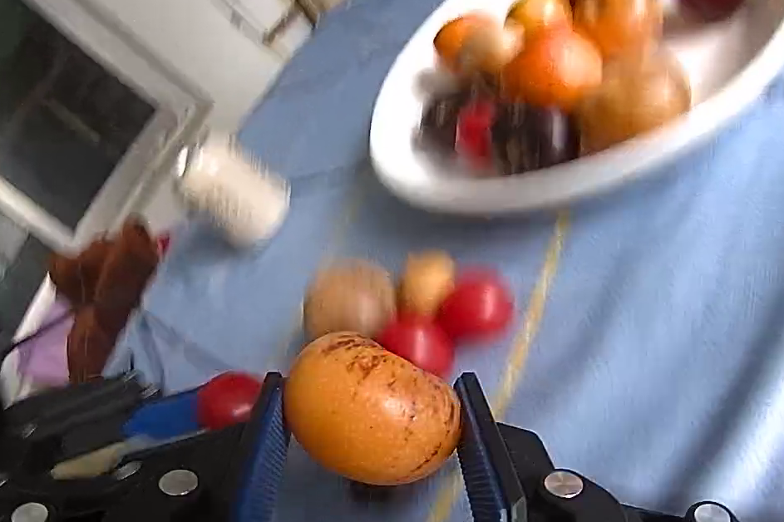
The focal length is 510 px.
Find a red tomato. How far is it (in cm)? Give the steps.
Position in the image: (478, 307)
Opposite edges: (458, 340), (498, 275)
Span in the image = sqrt((498 - 458)^2 + (340 - 275)^2) = 76 px
True span: about 2.9 cm
Depth = focal length * true span / span in the image = 510 * 2.9 / 76 = 19.5 cm
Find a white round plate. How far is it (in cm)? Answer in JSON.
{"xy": [732, 60], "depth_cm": 16.8}
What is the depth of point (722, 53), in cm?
17.5
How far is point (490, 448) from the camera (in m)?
0.085
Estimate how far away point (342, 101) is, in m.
0.473
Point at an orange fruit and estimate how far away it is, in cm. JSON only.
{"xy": [557, 67], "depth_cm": 19.2}
